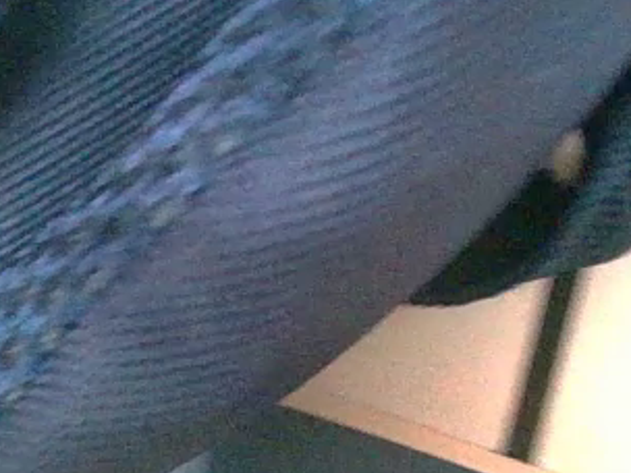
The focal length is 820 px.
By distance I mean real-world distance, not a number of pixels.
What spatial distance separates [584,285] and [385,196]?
0.047m

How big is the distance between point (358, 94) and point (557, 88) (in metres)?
0.017

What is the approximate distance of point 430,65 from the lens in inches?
2.16

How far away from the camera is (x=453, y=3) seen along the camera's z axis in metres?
0.054

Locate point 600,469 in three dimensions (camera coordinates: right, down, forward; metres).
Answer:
(0.033, 0.027, 0.096)

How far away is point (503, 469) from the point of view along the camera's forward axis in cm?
9.9

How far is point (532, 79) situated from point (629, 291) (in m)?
0.044

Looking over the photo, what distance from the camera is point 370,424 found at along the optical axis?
0.102m

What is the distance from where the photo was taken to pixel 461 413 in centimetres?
10.0

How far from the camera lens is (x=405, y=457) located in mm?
101

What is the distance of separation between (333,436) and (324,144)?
0.058 m

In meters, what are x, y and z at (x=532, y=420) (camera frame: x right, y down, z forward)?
(0.025, 0.022, 0.098)

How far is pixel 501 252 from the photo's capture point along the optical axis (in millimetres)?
84

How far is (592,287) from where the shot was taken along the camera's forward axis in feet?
0.314

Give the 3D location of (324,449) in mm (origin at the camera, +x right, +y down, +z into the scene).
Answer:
(1, 27, 104)

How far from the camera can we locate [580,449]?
9.6 centimetres
